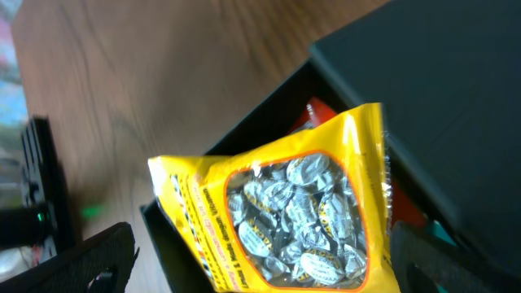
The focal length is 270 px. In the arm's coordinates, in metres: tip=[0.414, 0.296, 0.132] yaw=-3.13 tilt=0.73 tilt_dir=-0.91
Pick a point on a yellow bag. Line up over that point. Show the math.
Yellow bag: pixel (284, 216)
Spot straight below the gripper: (309, 221)
Gap right in the picture ~ -0.014 m
Gap up in the picture ~ 0.001 m
Picture right, in the arm's axes = (cos(yaw), sin(yaw)) = (cos(-3.13), sin(-3.13)) = (-1.000, -0.012)
Picture up, in the arm's axes = (-sin(yaw), cos(yaw)) = (0.012, -1.000)
Move = gap right * picture right + gap up * picture up = -0.014 * (-1.000, -0.012) + 0.001 * (0.012, -1.000) = (0.014, -0.001) m
New position = tip + move = (0.414, 0.296) + (0.014, -0.001) = (0.428, 0.295) m
Distance to move = sqrt(0.014**2 + (-0.001)**2) = 0.014 m
Lined up before the move (within 0.02 m)? 0.014 < 0.02, so yes
